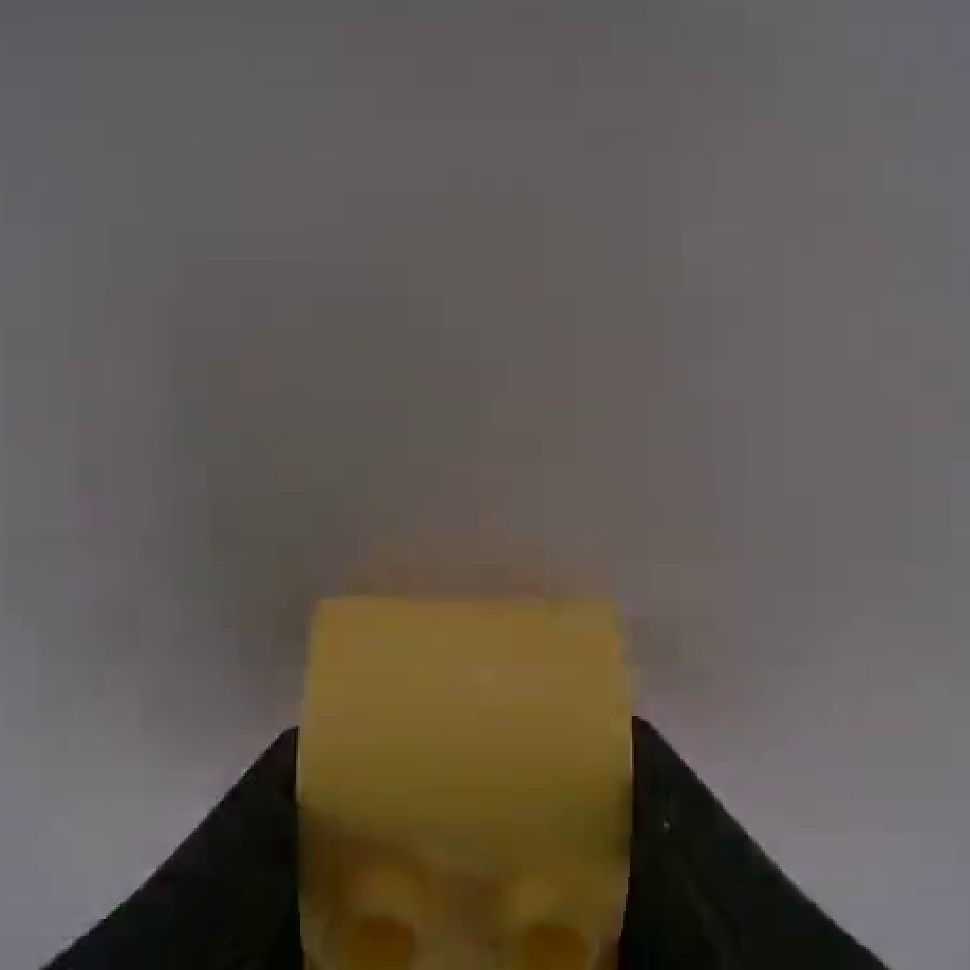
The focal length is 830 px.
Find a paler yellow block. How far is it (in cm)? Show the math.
Location: (465, 742)
Edge pixels: (299, 784), (630, 784)
Size in pixels = 630 - 299 = 331 px
Actual size: about 3.1 cm
Depth = focal length * actual size / size in pixels = 830 * 3.1 / 331 = 7.8 cm
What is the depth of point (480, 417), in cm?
8.3
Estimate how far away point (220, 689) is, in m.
0.102
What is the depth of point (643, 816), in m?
0.074
